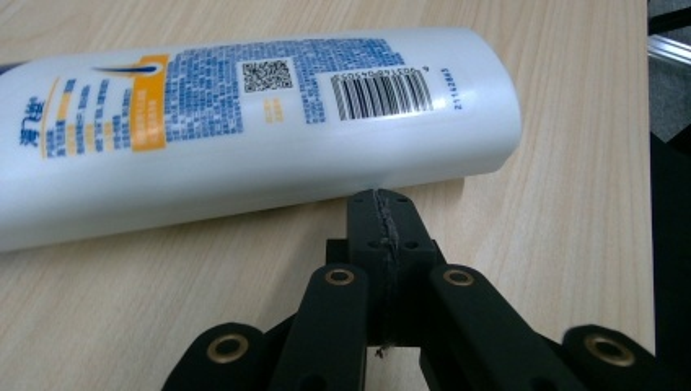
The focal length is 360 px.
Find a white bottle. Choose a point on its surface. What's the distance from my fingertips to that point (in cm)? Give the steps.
Where the fingertips would meet: pixel (375, 219), depth: about 11.4 cm
White bottle: pixel (162, 136), depth: about 8.6 cm
Forward = object depth - fingertip depth = 8.6 - 11.4 = -2.8 cm
Right of the fingertips: about -5.4 cm
Down from the fingertips: about -2.2 cm
Distance = sqrt(forward^2 + right^2 + down^2) = sqrt((-2.8)^2 + (-5.4)^2 + (-2.2)^2) = 6.5 cm
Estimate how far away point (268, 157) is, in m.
0.092
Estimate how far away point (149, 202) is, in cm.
9.1
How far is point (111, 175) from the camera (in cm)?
8.5
